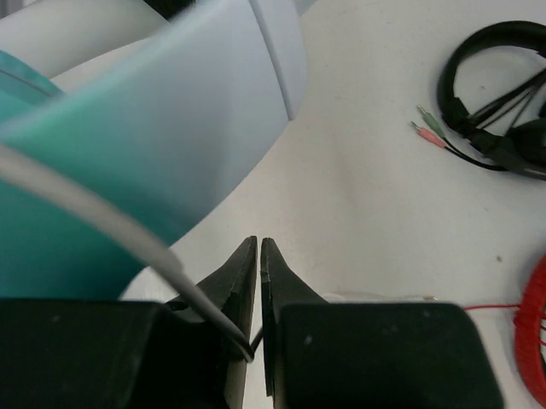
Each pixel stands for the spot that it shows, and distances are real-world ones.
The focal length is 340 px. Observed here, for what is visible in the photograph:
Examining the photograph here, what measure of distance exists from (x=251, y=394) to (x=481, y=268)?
0.274 metres

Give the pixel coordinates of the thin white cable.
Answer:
(112,225)

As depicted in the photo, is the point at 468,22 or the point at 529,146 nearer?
the point at 529,146

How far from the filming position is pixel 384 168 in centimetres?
37.6

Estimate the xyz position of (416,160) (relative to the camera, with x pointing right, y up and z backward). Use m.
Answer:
(0.164, 0.056, -0.380)

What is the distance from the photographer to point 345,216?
363mm

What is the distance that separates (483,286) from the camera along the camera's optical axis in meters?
0.353

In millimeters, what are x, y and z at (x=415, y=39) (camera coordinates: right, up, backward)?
(177, 212, -413)

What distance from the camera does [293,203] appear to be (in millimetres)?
363

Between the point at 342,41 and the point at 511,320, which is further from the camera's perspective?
the point at 342,41

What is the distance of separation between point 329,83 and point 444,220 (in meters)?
0.205

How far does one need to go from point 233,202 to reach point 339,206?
115 millimetres

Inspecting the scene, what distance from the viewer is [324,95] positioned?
0.391m

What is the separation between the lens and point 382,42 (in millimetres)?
410

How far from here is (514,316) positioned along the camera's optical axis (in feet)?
1.097

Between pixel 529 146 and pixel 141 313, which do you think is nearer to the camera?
pixel 141 313

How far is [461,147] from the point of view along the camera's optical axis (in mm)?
383

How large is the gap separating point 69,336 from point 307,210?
13.21 inches
